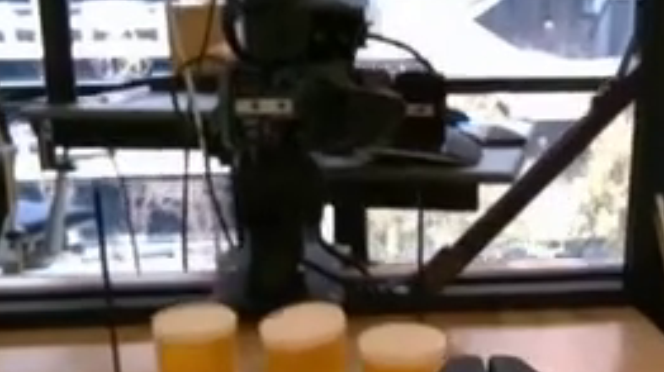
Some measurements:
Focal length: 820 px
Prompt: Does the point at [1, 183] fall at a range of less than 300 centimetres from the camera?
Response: yes

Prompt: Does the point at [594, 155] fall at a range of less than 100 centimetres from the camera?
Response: yes

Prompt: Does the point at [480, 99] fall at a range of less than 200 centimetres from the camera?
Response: no

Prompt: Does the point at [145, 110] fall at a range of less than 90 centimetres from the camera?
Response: no

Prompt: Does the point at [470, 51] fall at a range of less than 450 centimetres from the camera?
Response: yes

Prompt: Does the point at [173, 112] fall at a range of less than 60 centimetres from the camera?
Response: no

